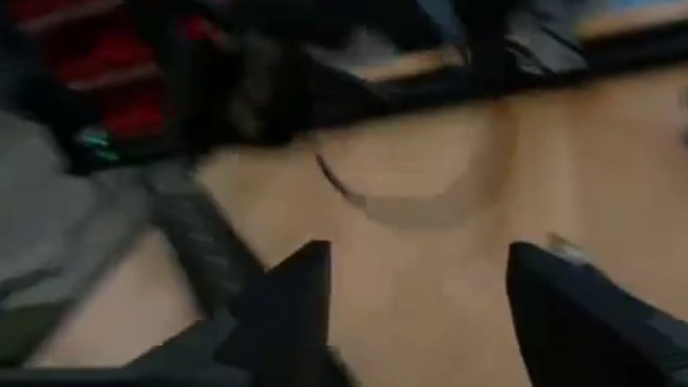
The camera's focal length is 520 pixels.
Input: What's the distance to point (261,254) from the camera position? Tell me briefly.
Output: It's about 17.9 in away.
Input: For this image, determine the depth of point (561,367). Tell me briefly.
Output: I'd say 3.2 in.
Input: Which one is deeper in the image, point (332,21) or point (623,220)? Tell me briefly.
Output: Point (623,220) is further.
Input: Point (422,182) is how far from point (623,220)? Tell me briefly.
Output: approx 6.8 in
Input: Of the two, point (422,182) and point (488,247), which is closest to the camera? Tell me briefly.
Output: Pretty sure it's point (488,247).
